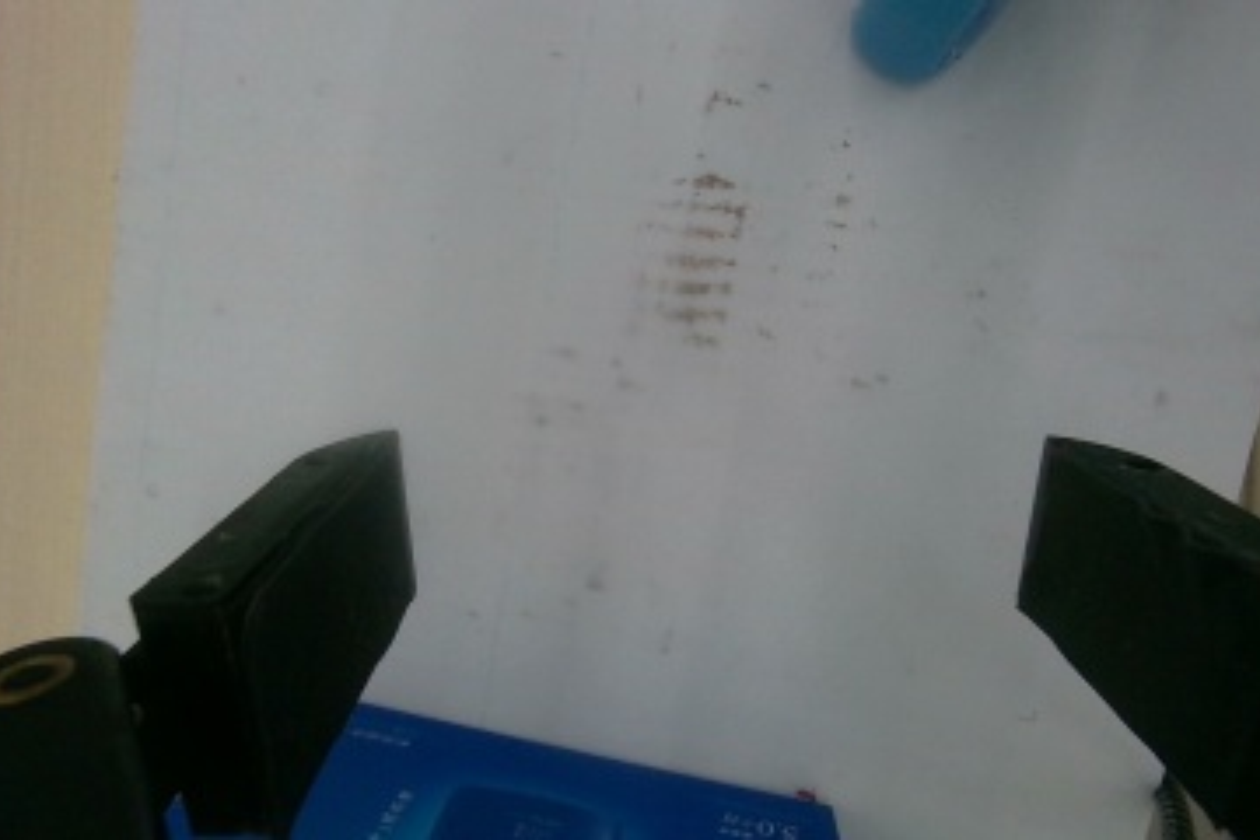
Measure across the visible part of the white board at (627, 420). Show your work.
Real size ≈ 50.3 cm
Edges: (99, 420), (1251, 420)
Size in pixels = 1251 − 99 = 1152 px
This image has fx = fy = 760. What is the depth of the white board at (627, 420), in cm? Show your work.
Depth = focal length × real size ÷ size in pixels = 760 × 50.3 ÷ 1152 = 33.2 cm
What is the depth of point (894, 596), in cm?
32.8
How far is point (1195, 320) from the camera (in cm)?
30.6
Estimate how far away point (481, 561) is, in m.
0.34
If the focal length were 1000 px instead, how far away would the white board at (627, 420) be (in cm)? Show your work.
Depth = focal length × real size ÷ size in pixels = 1000 × 50.3 ÷ 1152 = 43.7 cm
